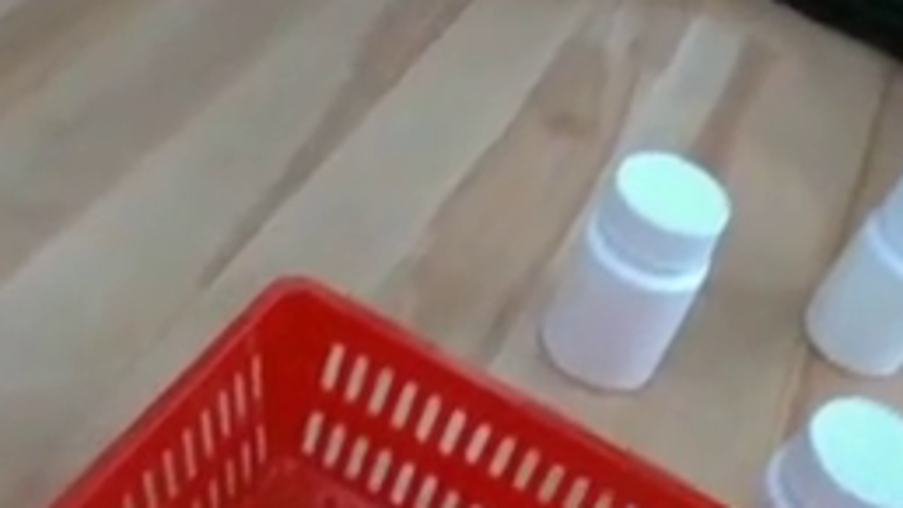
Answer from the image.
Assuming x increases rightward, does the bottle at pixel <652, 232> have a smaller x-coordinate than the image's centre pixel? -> no
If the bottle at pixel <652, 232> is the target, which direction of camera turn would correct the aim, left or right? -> right
